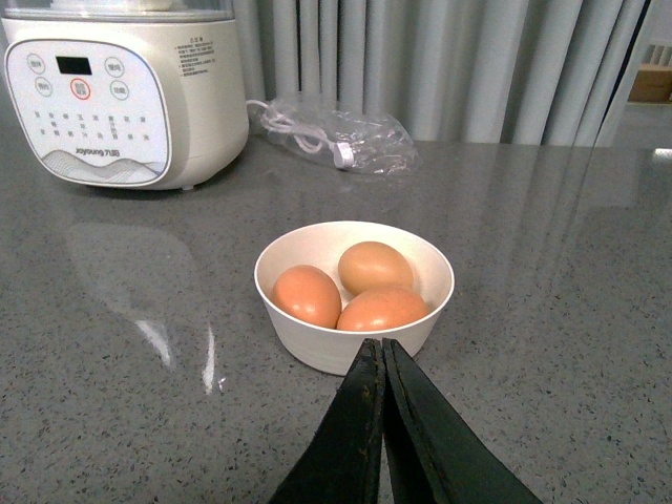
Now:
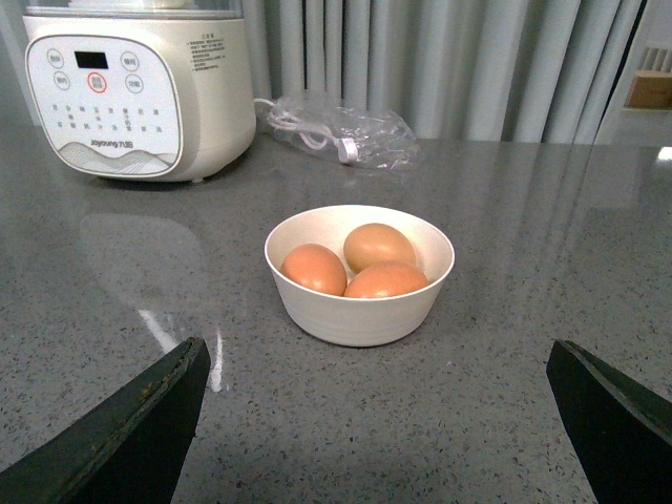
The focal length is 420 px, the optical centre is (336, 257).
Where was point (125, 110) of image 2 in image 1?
[111, 118]
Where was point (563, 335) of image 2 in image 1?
[567, 361]
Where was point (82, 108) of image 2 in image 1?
[65, 115]
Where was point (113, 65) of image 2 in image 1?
[97, 71]
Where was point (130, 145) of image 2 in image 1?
[117, 153]
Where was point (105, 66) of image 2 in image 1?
[88, 72]
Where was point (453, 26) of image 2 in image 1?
[451, 26]
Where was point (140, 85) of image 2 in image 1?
[125, 92]
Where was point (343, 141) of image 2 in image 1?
[339, 145]
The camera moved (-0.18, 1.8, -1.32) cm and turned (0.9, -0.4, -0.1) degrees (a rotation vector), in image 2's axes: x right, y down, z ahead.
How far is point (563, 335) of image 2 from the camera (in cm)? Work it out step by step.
Same point in image 1: (567, 361)
Lens distortion: small
With the camera's turn undone = (567, 361) rotated by (-0.9, 0.4, 0.1) degrees = (572, 369)
Disparity in y = 369 - 335 = 34 px
Pixels from centre = 369 - 257 = 112 px
Depth = (focal length · move down - pixels from centre · move ahead) / disparity = (420 · 1.8 - 112 · (-1.32)) / 34 = (756 - (-147.84)) / 34 = 903.84 / 34 = 26.6 cm
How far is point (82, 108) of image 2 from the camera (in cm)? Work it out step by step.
Same point in image 1: (65, 115)
Lens distortion: small
With the camera's turn undone = (65, 115) rotated by (-0.9, 0.4, 0.1) degrees = (71, 122)
Disparity in y = 122 - 108 = 14 px
Pixels from centre = 122 - 257 = -135 px
Depth = (focal length · move down - pixels from centre · move ahead) / disparity = (420 · 1.8 - (-135) · (-1.32)) / 14 = (756 - 178.2) / 14 = 577.8 / 14 = 41.3 cm
